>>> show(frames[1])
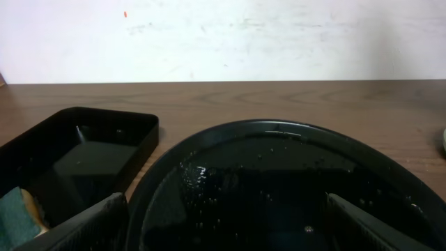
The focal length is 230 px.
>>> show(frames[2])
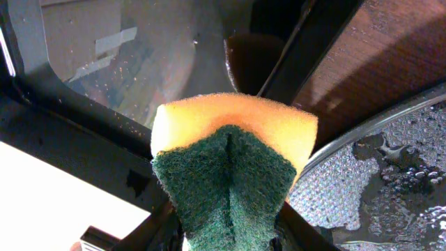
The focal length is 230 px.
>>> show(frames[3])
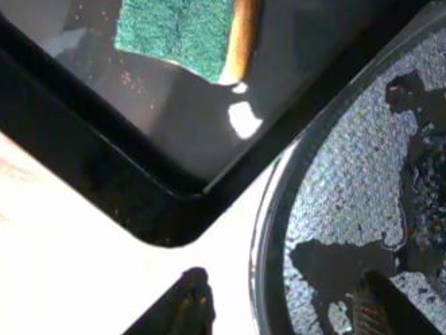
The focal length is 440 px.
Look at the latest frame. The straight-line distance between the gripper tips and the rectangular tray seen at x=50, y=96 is 189 mm.
